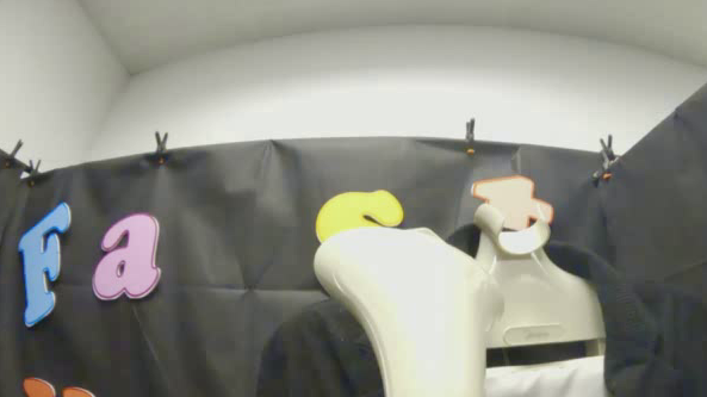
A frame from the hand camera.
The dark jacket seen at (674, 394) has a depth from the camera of 15.9 centimeters.
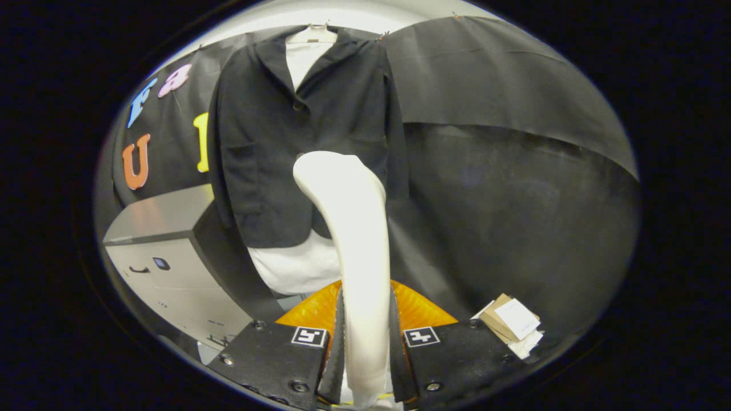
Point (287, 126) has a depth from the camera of 24.3 centimeters.
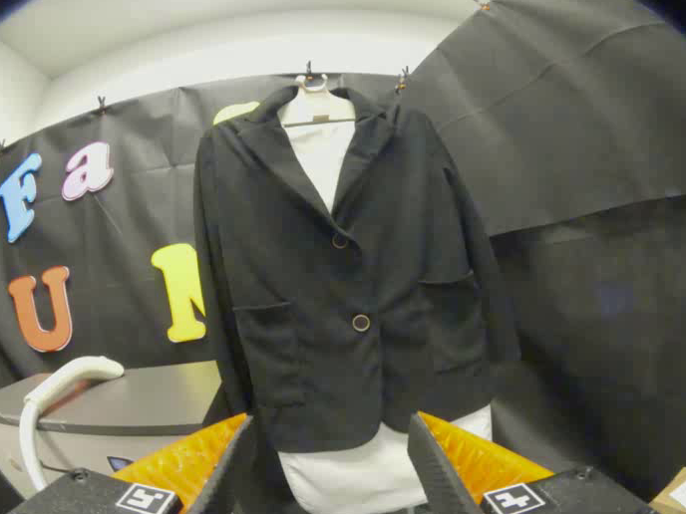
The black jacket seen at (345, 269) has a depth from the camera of 42.5 centimeters.
